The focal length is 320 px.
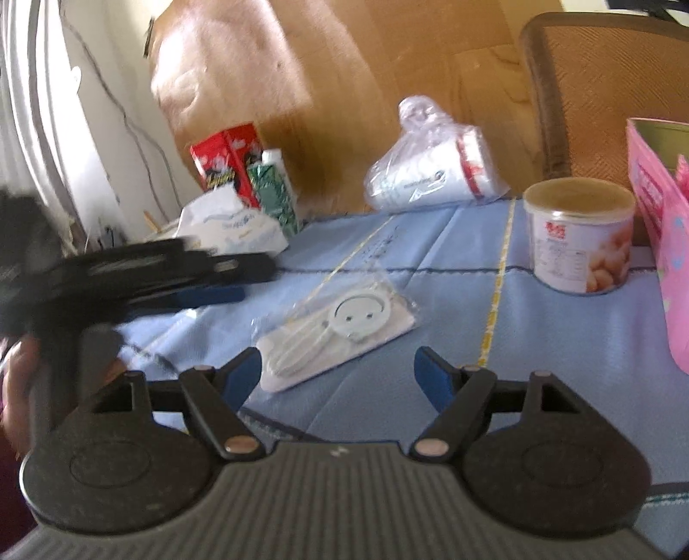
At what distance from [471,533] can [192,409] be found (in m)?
0.065

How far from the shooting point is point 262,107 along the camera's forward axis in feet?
1.613

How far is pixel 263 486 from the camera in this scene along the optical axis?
45 millimetres

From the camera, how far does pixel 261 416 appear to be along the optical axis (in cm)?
17.2

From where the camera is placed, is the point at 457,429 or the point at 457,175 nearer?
the point at 457,429

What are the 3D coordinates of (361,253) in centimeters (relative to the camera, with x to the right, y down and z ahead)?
(2.6, -2.3, 32.0)

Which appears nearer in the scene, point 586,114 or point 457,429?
point 457,429

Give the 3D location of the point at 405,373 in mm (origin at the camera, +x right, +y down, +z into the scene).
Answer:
(38, 53, 167)

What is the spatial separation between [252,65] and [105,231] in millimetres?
531

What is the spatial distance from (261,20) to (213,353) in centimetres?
50.0

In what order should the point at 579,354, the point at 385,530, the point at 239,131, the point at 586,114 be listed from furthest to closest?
the point at 239,131 > the point at 586,114 > the point at 579,354 > the point at 385,530

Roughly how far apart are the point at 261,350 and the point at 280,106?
0.425m

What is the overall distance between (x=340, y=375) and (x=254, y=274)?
77 mm

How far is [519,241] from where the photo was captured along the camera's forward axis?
23.7 centimetres

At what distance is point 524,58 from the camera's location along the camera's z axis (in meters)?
0.269

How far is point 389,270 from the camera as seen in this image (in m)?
0.271

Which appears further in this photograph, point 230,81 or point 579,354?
point 230,81

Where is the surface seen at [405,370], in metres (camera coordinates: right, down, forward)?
(0.038, 0.051, 0.169)

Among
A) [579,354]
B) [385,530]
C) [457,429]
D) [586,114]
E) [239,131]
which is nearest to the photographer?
[385,530]

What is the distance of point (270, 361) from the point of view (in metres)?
0.209

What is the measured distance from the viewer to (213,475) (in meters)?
0.047

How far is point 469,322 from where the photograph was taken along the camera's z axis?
181 millimetres

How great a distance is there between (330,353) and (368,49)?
40.5 cm
